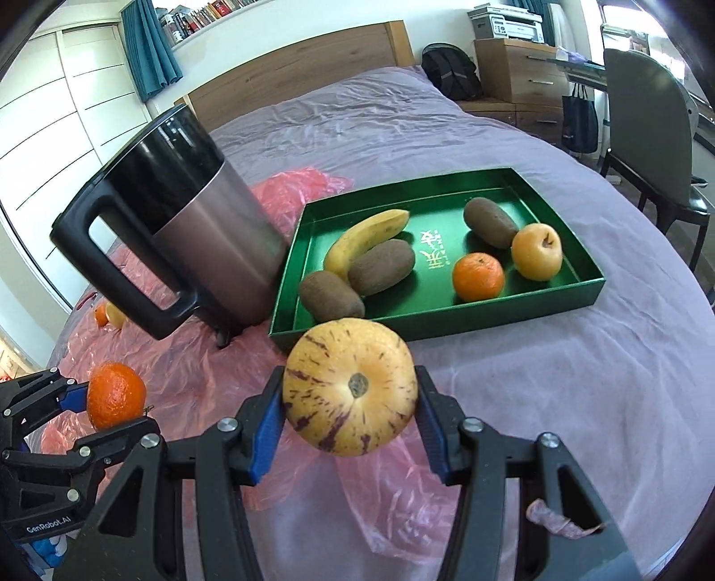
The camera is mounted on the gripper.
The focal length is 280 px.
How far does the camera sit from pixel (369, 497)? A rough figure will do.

13 centimetres.

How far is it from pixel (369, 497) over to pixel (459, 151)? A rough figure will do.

53 centimetres.

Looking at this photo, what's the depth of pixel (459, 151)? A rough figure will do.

43 centimetres.

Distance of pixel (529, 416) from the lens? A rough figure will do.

14 centimetres.

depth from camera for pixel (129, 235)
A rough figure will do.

17 centimetres.

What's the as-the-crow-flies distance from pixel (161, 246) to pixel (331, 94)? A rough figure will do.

128 centimetres.

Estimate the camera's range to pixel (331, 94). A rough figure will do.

105 centimetres.

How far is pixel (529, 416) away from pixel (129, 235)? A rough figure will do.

33 centimetres.

